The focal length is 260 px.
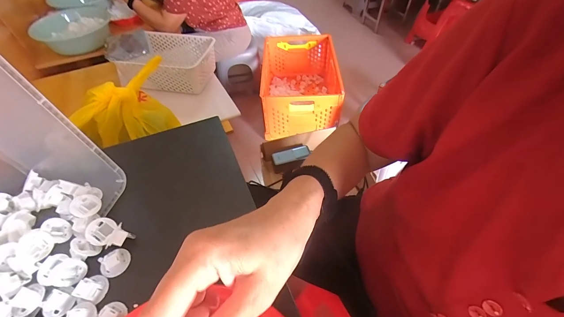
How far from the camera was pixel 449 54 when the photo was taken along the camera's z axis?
0.209 metres

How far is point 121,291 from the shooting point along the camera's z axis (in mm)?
633

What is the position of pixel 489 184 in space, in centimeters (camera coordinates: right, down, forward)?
(15.2, 1.9, 19.4)

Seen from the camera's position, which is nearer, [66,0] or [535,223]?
[535,223]

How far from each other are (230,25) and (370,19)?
1435mm

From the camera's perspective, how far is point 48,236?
312 millimetres

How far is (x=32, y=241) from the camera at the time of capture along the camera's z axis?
30.4cm

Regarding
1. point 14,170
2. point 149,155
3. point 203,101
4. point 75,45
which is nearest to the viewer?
point 14,170

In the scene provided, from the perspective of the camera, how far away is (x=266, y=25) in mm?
1876

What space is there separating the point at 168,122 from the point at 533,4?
0.748 metres

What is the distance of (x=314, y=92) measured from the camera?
177.9cm

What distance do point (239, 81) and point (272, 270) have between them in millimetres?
1680

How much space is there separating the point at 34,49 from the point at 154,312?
144.7 cm

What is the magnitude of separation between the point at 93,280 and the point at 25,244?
0.087 meters

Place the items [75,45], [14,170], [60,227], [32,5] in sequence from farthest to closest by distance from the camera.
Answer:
[32,5], [75,45], [14,170], [60,227]

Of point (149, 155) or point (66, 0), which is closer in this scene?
point (149, 155)

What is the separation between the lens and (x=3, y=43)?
3.338 feet

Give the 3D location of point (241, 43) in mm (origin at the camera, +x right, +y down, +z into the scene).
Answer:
(-223, -631, 1445)

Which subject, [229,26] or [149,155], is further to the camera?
[229,26]

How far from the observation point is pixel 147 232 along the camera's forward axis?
67.7 centimetres

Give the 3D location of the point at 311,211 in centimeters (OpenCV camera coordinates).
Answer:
(2.4, 4.3, 21.6)

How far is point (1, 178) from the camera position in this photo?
0.365 m

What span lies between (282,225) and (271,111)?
3.794 ft
